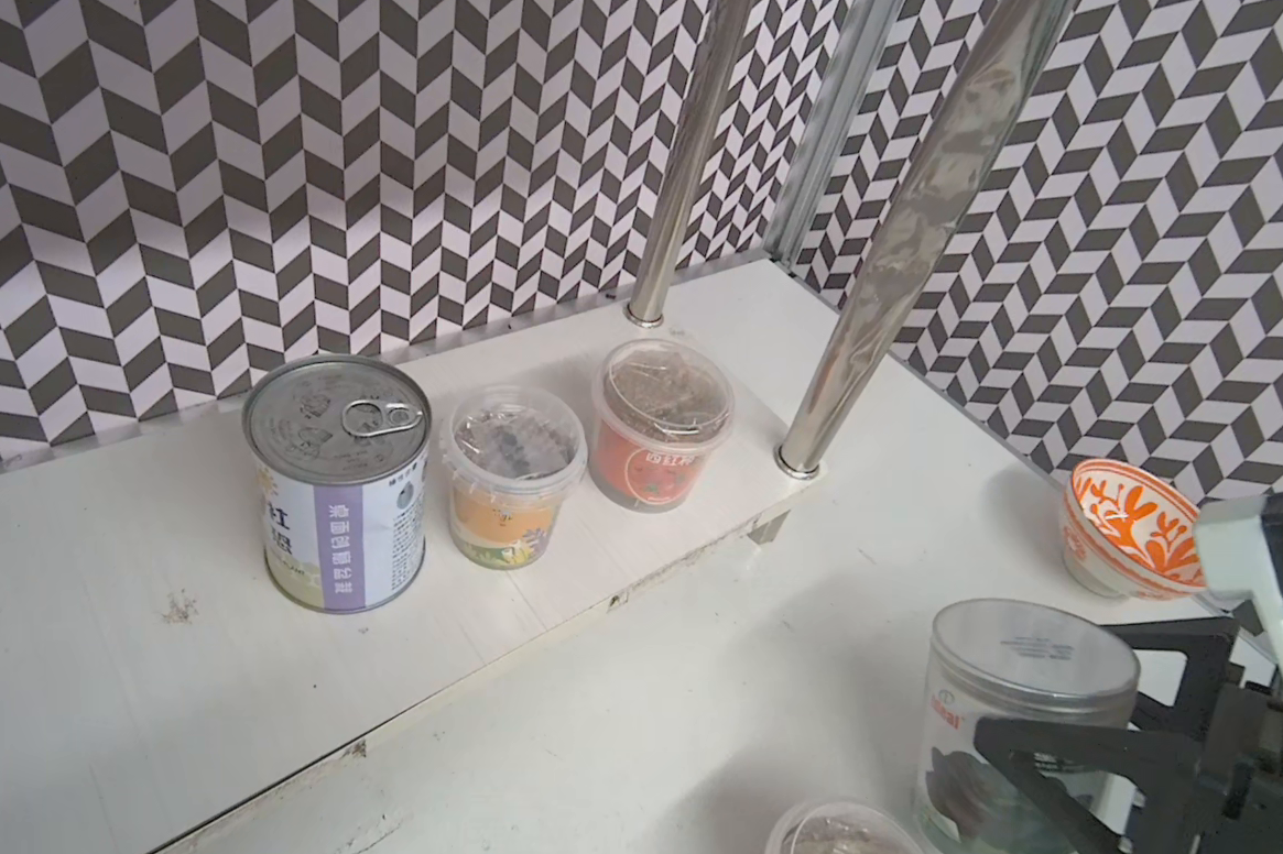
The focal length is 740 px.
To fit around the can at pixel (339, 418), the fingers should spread 64 millimetres.
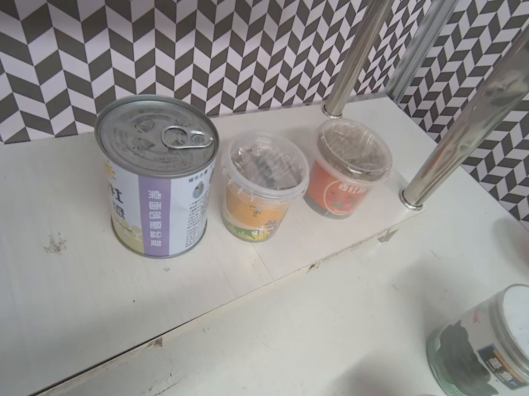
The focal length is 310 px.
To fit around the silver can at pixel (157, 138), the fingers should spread 67 millimetres.
